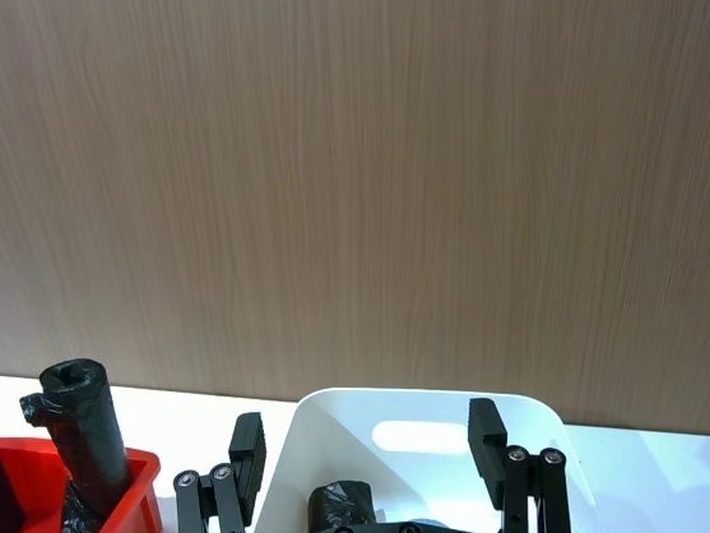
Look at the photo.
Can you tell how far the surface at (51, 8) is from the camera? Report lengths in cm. Roughly 42.6 centimetres.
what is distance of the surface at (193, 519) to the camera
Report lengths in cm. 12.5 centimetres from the camera.
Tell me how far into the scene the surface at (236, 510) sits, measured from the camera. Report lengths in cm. Somewhere near 12.8 centimetres.
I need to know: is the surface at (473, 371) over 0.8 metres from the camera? No
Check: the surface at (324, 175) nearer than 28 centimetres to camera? No
